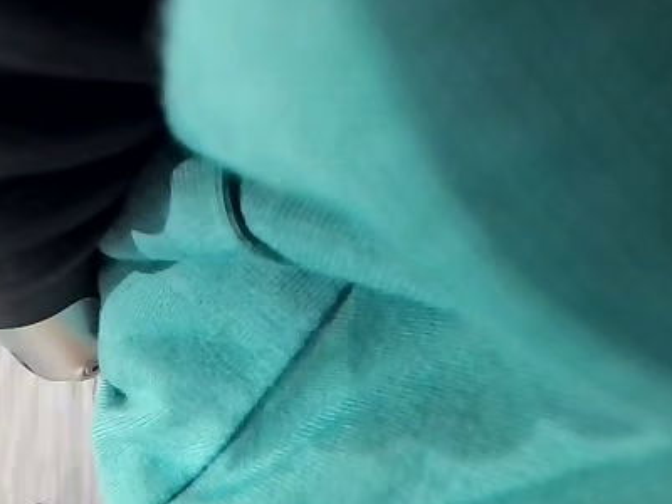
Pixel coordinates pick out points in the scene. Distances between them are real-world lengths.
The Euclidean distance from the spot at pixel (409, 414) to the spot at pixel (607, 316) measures 29 mm.
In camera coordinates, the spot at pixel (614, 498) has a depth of 75 mm.
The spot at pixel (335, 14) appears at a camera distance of 52 mm.
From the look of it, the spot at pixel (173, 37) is 60 mm from the camera.
